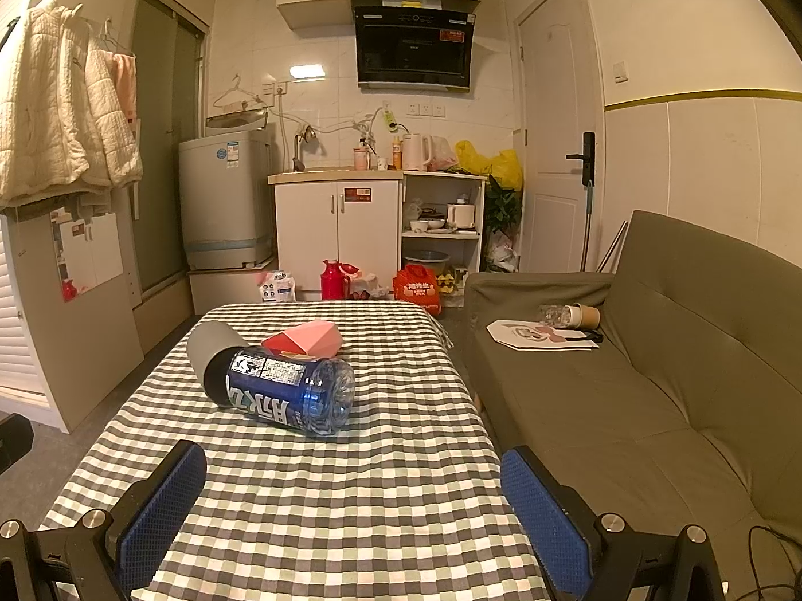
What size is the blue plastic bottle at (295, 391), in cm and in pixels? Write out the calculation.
Physical size: about 12.1 cm
Edges: (225, 381), (352, 400)
Size in the image = sqrt((352 - 225)^2 + (400 - 381)^2) = 128 px
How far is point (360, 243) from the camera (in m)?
1.935
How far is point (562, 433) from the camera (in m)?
0.593
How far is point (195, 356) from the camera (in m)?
0.354
